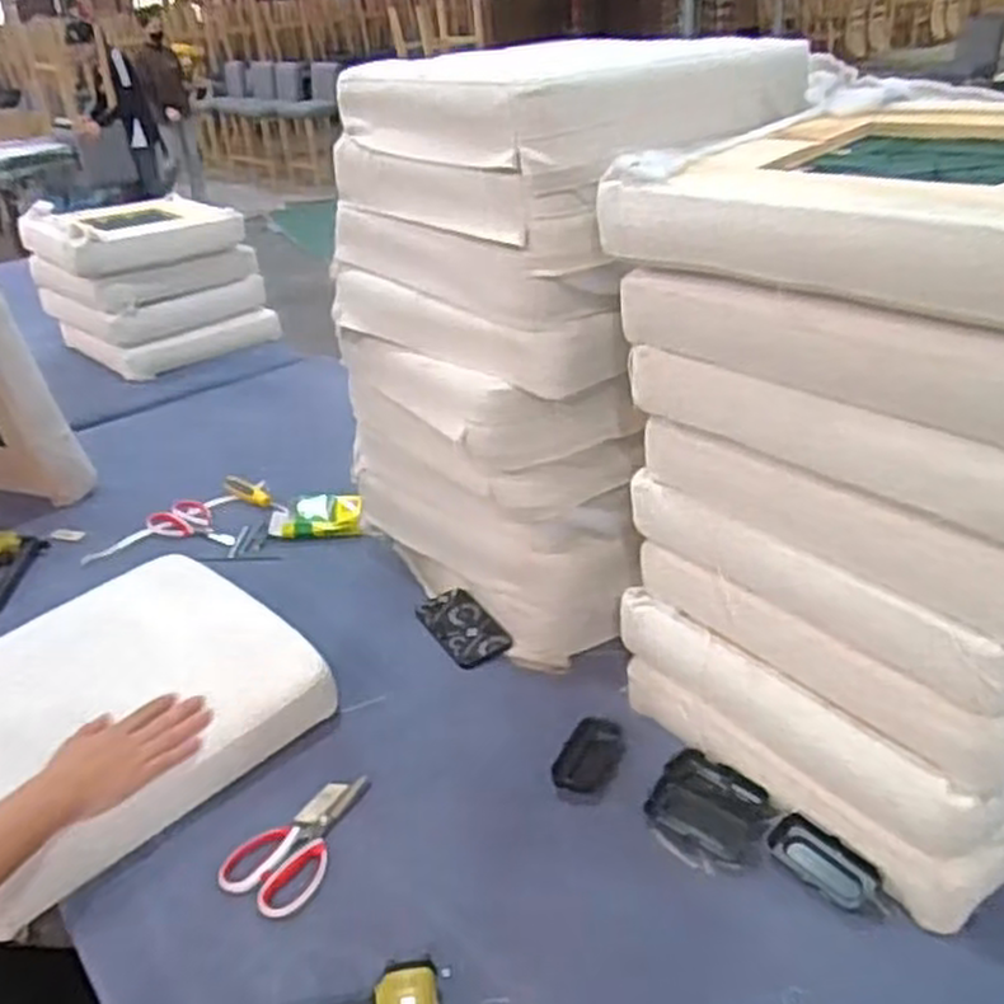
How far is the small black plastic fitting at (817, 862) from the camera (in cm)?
95.0
